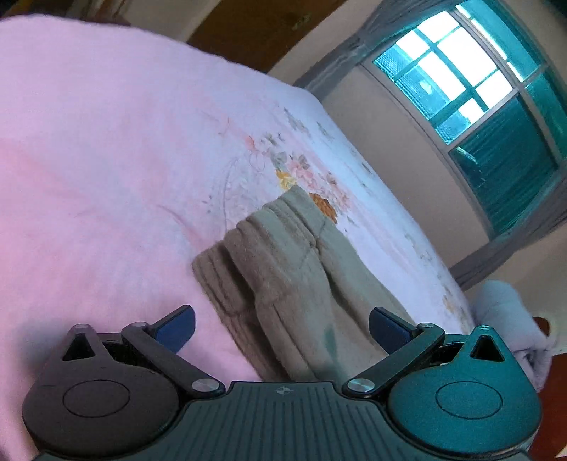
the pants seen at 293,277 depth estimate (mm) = 147
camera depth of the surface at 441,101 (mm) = 1404
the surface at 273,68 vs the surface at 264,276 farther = surface at 273,68
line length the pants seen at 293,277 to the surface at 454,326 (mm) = 730
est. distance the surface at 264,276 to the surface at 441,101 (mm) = 1976
